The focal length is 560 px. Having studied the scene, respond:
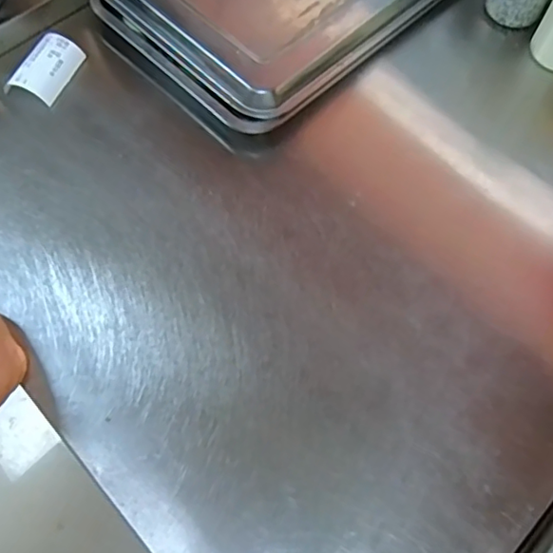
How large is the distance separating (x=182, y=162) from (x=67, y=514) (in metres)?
0.87

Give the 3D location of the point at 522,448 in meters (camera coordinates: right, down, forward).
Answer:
(0.197, 0.138, 0.456)

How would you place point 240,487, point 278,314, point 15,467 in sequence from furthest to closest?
point 15,467 → point 278,314 → point 240,487

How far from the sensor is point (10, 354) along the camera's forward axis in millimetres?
460

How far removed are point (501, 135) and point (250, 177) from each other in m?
0.38

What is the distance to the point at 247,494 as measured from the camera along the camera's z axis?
1.449 ft

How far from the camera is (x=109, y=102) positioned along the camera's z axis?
23.36 inches

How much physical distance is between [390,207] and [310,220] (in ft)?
0.26

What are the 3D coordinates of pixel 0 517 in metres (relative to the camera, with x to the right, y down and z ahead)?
(-0.539, 0.469, 1.125)

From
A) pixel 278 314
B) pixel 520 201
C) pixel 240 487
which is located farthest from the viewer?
pixel 520 201

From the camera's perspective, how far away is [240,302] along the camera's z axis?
50.2cm

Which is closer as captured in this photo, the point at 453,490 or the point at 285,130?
the point at 453,490

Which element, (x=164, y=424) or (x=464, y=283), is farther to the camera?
(x=464, y=283)

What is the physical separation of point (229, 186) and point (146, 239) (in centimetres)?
9.6

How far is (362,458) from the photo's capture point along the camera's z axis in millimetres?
453

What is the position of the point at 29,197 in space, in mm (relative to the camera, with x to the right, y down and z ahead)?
(-242, -78, 548)

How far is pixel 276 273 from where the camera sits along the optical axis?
0.51m

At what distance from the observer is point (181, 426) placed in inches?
18.25

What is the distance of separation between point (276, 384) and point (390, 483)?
117mm

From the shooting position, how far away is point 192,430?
46.2cm

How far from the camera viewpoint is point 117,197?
0.55 metres

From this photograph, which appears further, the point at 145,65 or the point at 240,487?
the point at 145,65

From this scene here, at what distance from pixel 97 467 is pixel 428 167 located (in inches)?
15.91
